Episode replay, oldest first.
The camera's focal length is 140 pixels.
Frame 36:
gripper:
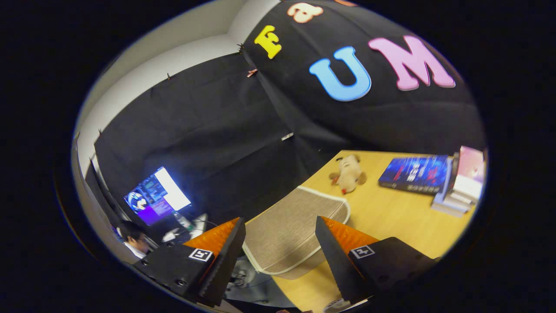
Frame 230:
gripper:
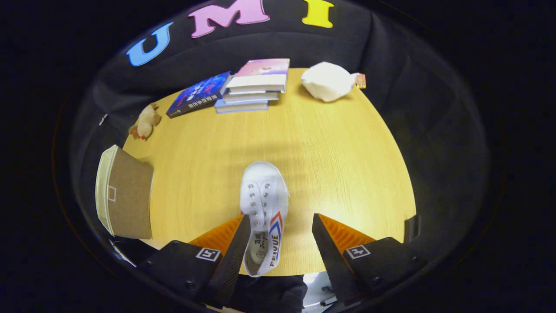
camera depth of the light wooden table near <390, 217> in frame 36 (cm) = 31.5
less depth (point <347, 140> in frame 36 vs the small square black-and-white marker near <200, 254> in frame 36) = small square black-and-white marker near <200, 254> in frame 36
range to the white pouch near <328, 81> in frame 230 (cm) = 30.9
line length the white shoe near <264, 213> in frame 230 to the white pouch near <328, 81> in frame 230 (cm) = 38.7
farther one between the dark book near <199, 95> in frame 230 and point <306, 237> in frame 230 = dark book near <199, 95> in frame 230
